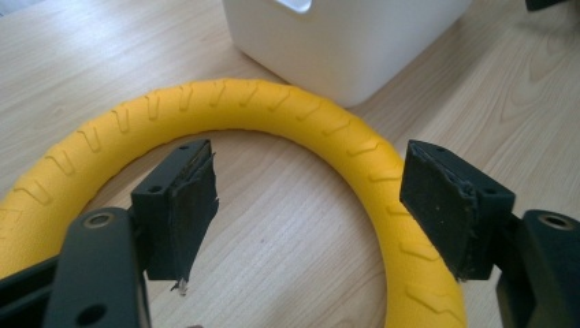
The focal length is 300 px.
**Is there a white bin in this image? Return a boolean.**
true

